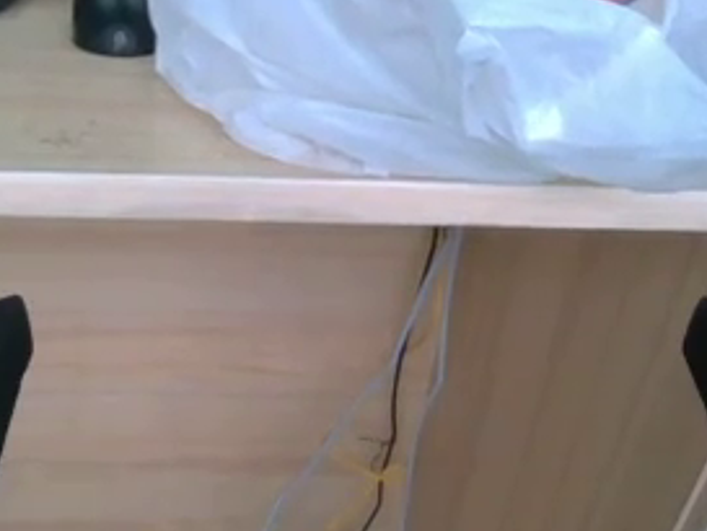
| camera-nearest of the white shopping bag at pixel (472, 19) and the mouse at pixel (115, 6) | white shopping bag |
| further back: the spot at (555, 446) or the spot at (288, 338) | spot at (288, 338) |
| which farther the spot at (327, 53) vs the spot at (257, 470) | spot at (257, 470) |
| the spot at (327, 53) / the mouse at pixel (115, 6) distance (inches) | 6.0 |
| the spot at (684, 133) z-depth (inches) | 12.1 |
